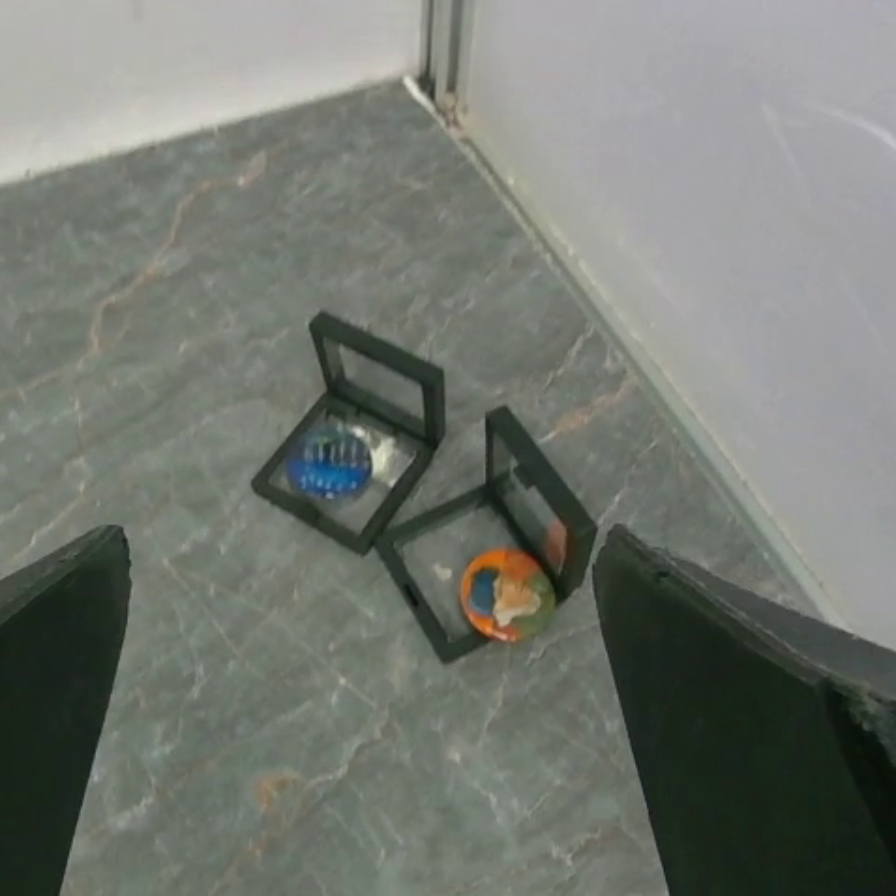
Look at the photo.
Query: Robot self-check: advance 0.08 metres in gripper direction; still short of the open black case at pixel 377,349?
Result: yes
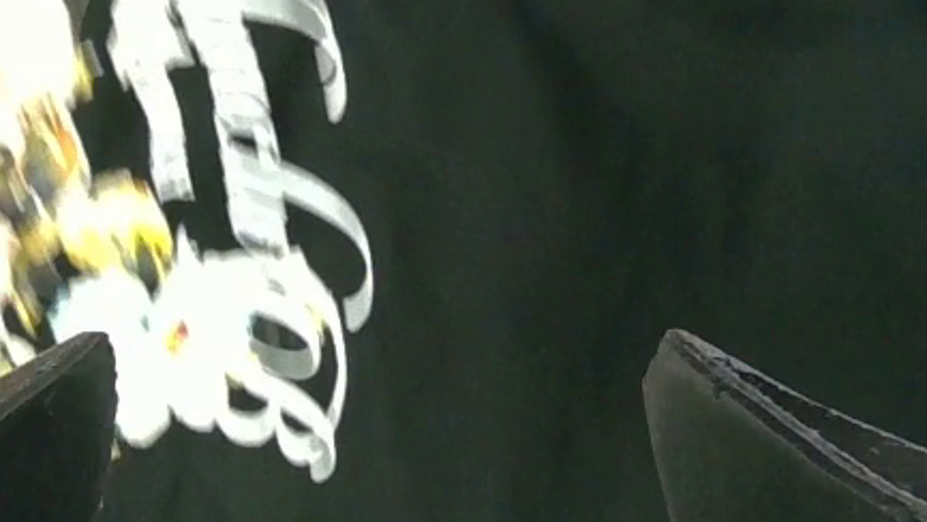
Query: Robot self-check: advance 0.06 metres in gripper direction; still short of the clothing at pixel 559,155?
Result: yes
